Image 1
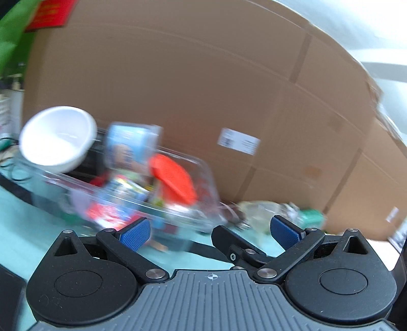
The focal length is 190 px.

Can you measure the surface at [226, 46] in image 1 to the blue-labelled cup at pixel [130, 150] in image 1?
27.0 cm
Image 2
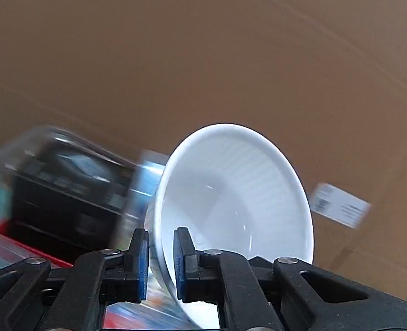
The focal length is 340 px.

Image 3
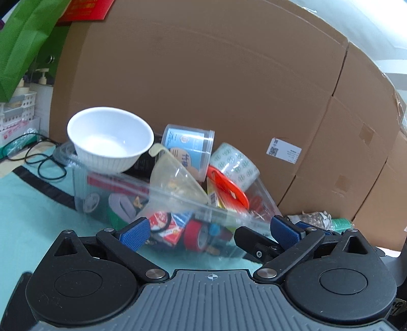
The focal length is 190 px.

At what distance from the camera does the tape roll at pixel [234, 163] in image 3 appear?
30.9 cm
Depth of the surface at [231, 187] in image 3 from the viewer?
29.6 cm
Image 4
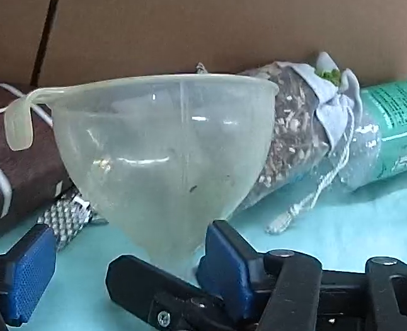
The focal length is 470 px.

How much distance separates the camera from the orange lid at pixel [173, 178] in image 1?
29.7 cm
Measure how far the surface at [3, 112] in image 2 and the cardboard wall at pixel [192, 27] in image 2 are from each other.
24.9 cm
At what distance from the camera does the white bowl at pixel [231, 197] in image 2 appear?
19.5 cm
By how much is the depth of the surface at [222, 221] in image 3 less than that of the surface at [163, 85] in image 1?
10.9 cm
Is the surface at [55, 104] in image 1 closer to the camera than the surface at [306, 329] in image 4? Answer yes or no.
no
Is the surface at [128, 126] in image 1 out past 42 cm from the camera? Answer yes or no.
no
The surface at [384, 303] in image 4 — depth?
8.4 cm
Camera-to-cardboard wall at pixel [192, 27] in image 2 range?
34.0 cm
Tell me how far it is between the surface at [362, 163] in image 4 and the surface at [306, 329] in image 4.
22.3 cm
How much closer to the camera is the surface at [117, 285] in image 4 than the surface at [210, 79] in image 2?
21.2 cm
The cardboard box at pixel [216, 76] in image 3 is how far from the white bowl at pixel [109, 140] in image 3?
23.4 cm
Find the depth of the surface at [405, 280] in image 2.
48.4 cm
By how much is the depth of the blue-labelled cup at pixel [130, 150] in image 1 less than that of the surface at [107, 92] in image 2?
7.9 cm
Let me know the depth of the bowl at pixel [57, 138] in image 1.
23.2 cm
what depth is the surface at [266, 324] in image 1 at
3.7 cm
